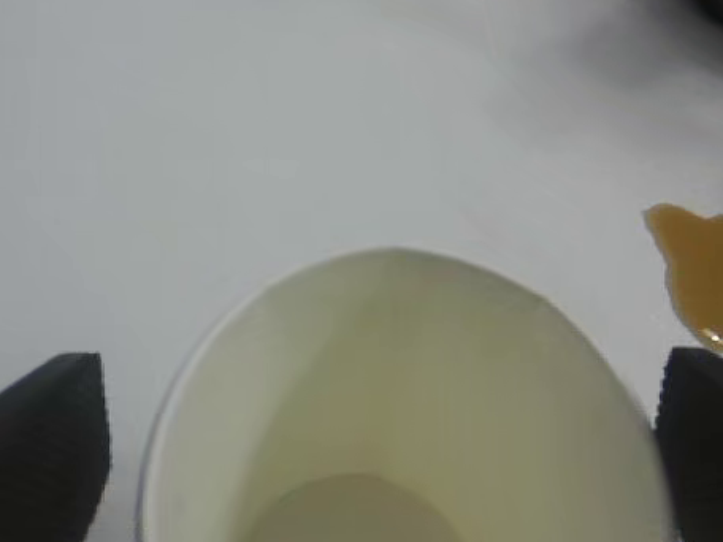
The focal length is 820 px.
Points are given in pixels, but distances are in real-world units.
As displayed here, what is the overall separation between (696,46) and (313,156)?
167mm

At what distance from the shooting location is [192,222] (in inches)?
9.81

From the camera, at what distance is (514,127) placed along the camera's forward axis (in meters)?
0.28

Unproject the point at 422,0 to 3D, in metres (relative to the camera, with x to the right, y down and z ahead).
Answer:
(0.024, -0.108, 0.319)

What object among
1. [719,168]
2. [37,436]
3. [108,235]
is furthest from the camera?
[719,168]

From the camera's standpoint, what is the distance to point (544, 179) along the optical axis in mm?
271

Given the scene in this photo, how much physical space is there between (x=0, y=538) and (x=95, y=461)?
26mm

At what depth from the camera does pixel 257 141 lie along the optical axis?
0.878 ft

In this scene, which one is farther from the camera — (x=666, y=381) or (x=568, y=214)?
(x=568, y=214)

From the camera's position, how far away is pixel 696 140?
288mm

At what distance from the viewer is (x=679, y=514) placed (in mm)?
118

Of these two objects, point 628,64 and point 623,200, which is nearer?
point 623,200

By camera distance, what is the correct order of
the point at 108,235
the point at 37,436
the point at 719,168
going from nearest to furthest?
the point at 37,436, the point at 108,235, the point at 719,168

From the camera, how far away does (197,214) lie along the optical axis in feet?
0.82

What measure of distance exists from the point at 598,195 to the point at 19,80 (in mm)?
196

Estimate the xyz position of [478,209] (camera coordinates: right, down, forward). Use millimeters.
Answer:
(38, -20, 263)

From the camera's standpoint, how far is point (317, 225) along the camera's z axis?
9.90 inches

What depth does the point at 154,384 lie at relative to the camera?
219 millimetres

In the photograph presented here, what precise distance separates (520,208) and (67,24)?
17.3cm

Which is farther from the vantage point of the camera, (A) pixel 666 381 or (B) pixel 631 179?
(B) pixel 631 179

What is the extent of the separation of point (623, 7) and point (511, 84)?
0.247 ft

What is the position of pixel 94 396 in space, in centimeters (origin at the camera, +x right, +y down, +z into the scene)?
(-3.8, 1.8, 12.1)
